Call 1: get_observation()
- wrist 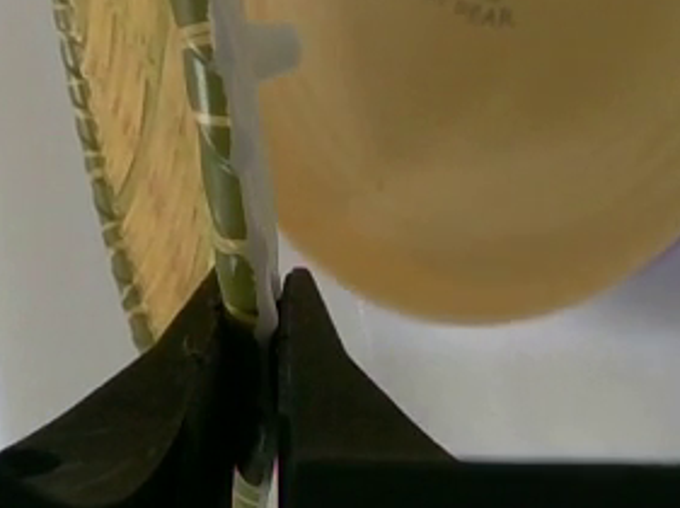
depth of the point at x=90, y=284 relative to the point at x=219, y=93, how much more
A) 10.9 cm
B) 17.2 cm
B)
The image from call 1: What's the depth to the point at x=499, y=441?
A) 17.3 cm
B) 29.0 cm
B)
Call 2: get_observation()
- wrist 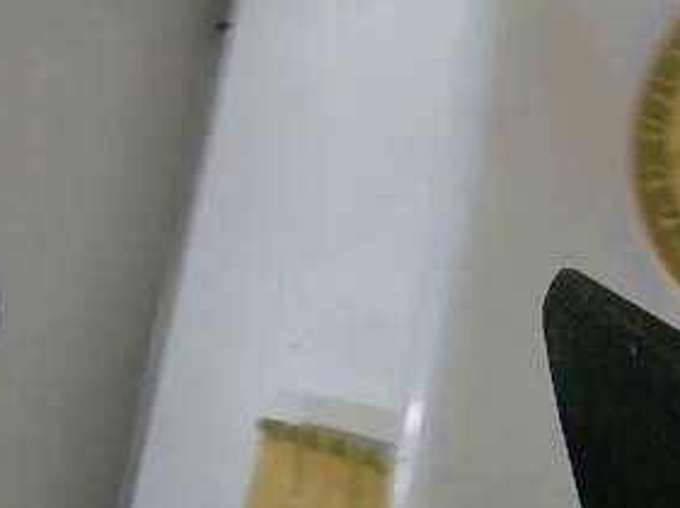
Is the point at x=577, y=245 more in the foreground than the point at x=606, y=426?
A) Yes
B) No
B)
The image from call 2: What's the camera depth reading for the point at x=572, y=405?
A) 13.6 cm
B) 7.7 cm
A)
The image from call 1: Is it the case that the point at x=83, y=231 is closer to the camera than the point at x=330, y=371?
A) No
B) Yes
A)
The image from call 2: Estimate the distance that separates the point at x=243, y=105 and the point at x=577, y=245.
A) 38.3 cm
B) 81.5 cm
A)
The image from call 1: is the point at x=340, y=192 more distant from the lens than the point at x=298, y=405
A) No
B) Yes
B)
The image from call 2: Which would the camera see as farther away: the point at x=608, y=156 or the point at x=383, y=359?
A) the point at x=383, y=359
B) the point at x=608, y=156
A)
